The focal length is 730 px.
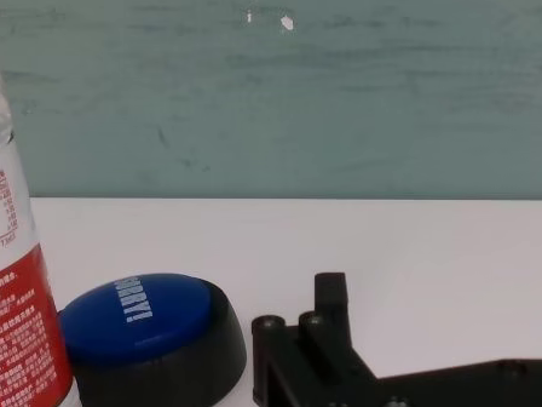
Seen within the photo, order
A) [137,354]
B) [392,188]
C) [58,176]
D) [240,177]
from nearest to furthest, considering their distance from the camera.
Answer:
[137,354] < [392,188] < [240,177] < [58,176]

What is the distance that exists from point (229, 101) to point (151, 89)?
0.059m

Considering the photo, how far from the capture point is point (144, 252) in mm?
466

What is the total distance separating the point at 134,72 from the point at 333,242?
0.650 feet

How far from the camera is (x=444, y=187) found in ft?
1.605

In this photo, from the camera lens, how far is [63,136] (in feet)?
1.865

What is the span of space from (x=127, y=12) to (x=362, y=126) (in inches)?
7.14

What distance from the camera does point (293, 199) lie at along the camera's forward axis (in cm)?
52.3

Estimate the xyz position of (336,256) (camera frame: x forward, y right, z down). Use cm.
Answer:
(42.7, 3.9, 3.1)

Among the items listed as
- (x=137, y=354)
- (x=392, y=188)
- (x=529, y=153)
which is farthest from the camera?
(x=392, y=188)

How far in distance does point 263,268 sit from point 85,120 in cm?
21.4

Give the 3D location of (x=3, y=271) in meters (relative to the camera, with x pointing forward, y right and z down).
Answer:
(0.227, -0.080, 0.020)

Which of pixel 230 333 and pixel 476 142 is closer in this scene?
pixel 230 333

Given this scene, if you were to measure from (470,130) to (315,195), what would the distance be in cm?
11.9

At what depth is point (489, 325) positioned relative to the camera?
33.8 cm

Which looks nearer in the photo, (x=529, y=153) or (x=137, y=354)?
(x=137, y=354)

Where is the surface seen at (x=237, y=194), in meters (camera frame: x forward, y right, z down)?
(0.540, -0.025, -0.007)

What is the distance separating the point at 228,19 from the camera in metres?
0.491

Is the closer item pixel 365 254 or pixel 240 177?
pixel 365 254

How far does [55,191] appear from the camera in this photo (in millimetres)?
591

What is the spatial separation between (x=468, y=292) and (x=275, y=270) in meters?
0.109

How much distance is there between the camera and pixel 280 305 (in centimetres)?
38.0

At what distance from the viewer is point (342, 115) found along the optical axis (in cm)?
49.2
